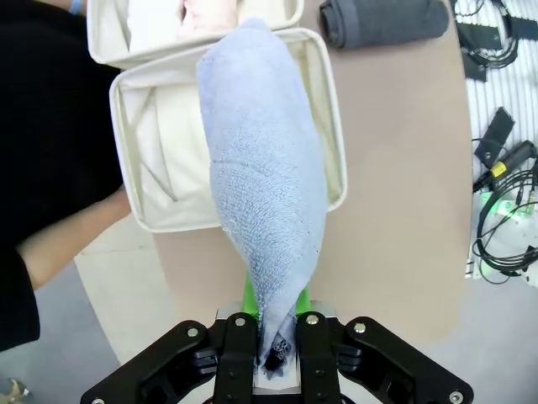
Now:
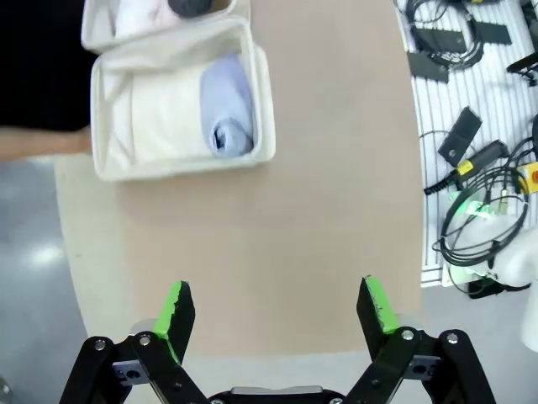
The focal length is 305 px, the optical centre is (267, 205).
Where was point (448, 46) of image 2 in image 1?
[485, 43]
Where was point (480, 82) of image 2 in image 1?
[513, 80]
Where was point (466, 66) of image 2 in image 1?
[502, 64]
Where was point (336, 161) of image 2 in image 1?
[395, 181]
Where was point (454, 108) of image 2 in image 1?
[489, 109]
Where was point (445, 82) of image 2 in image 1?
[483, 81]
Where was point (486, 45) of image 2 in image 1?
[520, 41]
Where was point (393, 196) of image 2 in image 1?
[445, 213]
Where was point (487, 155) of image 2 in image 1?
[518, 156]
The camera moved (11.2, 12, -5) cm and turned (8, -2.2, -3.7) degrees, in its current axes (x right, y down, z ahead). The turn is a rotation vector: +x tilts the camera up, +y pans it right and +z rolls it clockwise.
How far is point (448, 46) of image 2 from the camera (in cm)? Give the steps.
In image 1: (485, 43)
Lens distortion: too large to triangulate
Depth: about 58.5 cm
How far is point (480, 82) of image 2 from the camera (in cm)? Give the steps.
In image 1: (513, 80)
Lens distortion: too large to triangulate
Depth: about 60.1 cm
